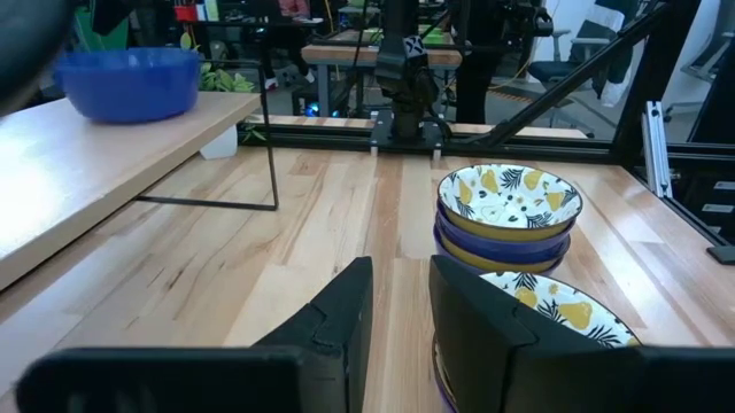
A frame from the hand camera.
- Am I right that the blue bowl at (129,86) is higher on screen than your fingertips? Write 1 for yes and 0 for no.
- 1.
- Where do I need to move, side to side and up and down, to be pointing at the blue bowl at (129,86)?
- Shift it 20.0 cm to the left and 4.8 cm up.
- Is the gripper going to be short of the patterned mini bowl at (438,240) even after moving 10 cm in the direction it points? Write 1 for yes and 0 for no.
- 1
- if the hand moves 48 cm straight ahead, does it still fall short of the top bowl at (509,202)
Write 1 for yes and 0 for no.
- 0
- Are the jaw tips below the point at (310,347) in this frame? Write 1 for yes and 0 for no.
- 0.
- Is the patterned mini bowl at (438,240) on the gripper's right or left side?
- Looks like right.
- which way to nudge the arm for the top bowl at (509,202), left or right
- Going by the photo, right.
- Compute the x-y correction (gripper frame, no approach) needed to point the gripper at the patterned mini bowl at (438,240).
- To center the patterned mini bowl at (438,240) on the tool axis, the gripper moves 5.2 cm to the right and 8.8 cm down.
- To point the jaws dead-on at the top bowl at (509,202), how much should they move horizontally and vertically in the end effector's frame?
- The alignment correction needed for the top bowl at (509,202) in the tool frame is 13.0 cm to the right and 6.6 cm down.
